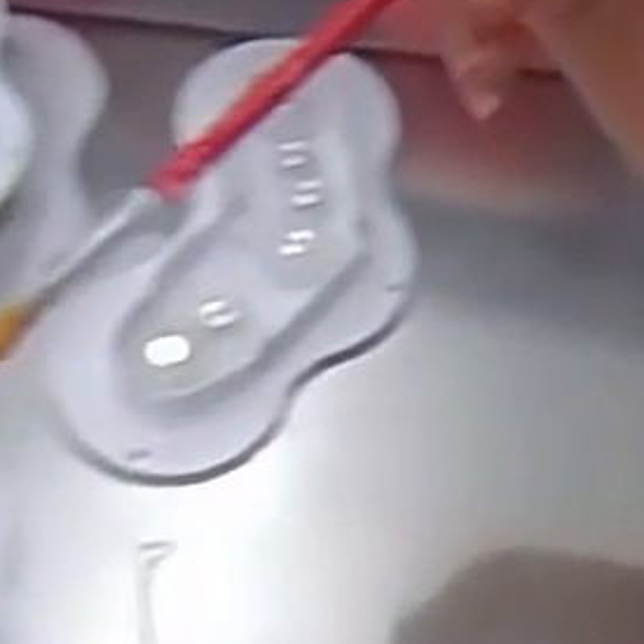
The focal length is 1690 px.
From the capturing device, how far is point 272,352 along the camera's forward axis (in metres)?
0.45

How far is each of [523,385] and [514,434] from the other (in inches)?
0.69

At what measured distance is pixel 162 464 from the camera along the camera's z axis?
1.434 ft

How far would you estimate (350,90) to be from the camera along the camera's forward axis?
50.3 centimetres

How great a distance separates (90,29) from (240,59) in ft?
0.16

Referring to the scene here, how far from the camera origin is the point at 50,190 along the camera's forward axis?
46.3 centimetres

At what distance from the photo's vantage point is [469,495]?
58.3cm

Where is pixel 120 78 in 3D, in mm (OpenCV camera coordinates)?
(-62, -75, 513)

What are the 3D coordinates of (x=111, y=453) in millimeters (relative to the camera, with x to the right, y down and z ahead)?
(-54, 33, 432)

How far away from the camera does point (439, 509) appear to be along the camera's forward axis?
1.898 feet

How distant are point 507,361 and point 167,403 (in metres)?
0.17

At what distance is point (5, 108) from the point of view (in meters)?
0.44

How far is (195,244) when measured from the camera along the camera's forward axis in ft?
1.49

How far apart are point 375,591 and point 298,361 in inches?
5.94

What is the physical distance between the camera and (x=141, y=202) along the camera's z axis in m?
0.27

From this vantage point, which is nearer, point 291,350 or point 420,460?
point 291,350

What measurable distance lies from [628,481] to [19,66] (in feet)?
0.85

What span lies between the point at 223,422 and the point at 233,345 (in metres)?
0.02

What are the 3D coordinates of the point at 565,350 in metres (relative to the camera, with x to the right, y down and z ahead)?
(0.082, 0.009, 0.579)
